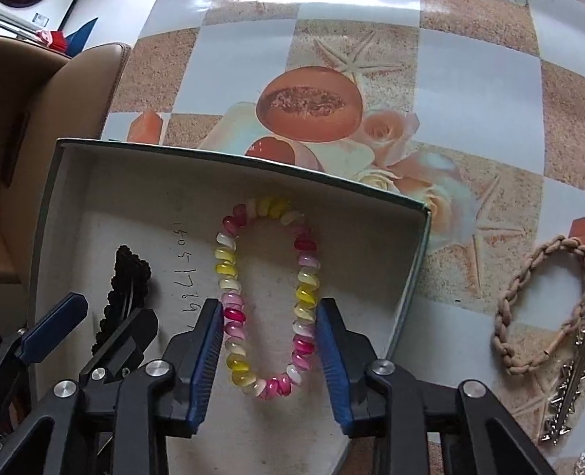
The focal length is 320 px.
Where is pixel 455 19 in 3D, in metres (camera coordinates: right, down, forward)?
(0.085, -0.109, 0.116)

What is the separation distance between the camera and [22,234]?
43.4 centimetres

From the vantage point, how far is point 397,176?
0.416 ft

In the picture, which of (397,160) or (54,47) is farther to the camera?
(54,47)

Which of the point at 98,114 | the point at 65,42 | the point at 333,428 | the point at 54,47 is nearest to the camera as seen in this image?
the point at 333,428

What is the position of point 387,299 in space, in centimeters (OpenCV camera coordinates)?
(3.8, 2.5, 12.2)

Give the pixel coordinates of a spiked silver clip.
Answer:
[566,386]

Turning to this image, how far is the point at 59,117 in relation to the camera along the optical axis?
40.6 cm

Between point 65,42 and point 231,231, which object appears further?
point 65,42

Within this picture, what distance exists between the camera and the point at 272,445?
13.4cm

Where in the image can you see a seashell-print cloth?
(472, 74)

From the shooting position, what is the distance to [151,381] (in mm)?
69

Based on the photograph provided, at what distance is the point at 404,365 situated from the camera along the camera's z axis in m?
0.122

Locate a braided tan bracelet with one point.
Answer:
[543,305]

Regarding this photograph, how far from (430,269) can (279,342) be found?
2.81 inches

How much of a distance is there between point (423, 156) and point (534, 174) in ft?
0.176

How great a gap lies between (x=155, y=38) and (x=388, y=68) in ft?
0.532

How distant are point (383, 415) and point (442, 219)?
3.28 inches

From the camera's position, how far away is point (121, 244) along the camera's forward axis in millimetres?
167

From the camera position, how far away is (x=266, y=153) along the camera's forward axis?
0.481 feet
